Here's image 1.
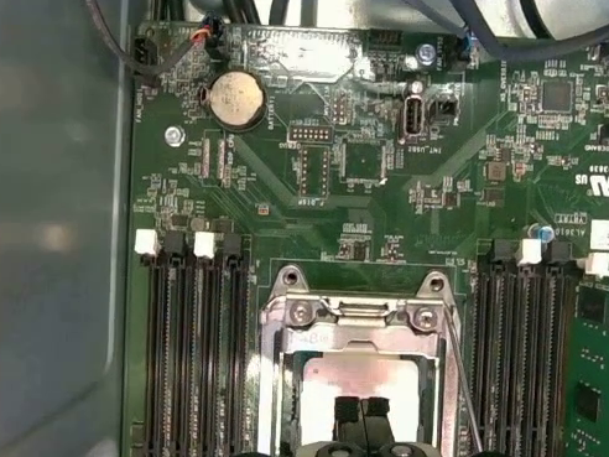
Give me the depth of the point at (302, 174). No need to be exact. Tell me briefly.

Looks like 7in.

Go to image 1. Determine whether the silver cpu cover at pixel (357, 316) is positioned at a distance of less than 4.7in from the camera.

nope

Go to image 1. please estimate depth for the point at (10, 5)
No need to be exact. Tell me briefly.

5in.

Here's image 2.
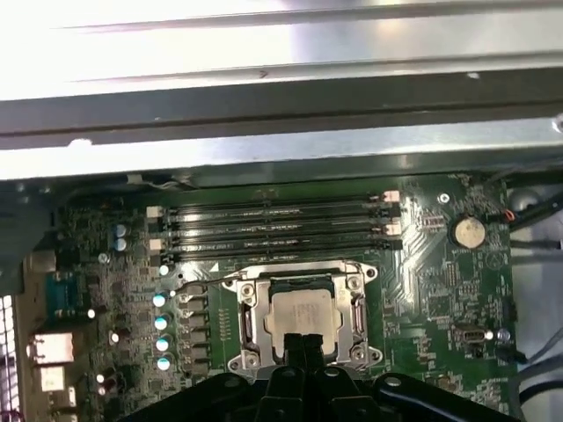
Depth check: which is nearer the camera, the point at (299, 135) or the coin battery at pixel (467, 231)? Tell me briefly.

The nearer one is the point at (299, 135).

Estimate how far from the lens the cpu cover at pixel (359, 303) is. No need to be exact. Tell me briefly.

Depth: 9in.

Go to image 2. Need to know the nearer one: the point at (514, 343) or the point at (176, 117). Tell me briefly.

The point at (176, 117) sits closer.

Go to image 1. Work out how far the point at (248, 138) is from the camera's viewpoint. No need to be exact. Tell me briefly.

7in.

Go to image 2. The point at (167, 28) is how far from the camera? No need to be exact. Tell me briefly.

10in.

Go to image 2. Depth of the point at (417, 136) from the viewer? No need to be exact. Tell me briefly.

Roughly 3in from the viewpoint.

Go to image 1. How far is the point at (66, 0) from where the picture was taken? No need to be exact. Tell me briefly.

It's roughly 6in from the lens.

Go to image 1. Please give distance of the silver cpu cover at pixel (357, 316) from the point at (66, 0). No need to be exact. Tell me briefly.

Somewhere around 5in.

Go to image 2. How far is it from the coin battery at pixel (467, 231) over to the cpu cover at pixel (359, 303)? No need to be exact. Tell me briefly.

About 3in, straight-line.

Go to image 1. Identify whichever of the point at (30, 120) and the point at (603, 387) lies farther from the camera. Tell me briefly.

I think the point at (603, 387).

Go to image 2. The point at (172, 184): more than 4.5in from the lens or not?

yep

